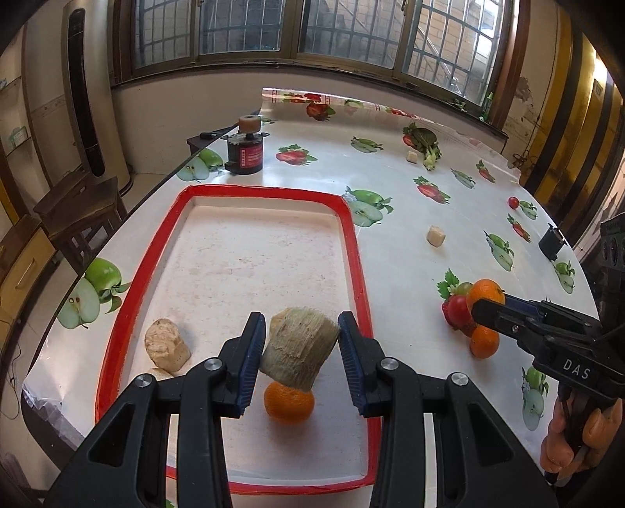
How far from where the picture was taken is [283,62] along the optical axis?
40.13 inches

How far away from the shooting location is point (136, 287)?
0.18 metres

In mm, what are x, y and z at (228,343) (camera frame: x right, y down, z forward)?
(-30, 37, 94)

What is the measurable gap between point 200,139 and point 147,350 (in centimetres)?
125.3

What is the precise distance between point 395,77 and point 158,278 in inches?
57.45

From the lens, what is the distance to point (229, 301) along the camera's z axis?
0.694 ft

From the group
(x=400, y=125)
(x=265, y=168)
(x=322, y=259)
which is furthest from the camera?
(x=400, y=125)

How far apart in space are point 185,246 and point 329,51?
58.51 inches

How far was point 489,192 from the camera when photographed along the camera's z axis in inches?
18.40

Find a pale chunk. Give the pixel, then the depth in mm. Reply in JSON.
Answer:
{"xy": [167, 350], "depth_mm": 148}

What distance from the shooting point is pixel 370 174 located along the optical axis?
1.324 feet

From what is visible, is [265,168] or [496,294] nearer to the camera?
[496,294]

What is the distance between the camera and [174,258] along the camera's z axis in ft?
0.77

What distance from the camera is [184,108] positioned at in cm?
125.6

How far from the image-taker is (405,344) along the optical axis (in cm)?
20.1

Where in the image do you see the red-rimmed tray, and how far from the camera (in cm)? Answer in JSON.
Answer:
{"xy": [354, 250], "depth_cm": 24.1}

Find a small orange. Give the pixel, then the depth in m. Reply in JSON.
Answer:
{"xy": [289, 403], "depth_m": 0.134}

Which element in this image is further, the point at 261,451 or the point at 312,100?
the point at 312,100

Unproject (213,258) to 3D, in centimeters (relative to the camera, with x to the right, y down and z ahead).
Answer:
(-9.1, 0.2, 24.1)

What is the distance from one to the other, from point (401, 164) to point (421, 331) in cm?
38.4
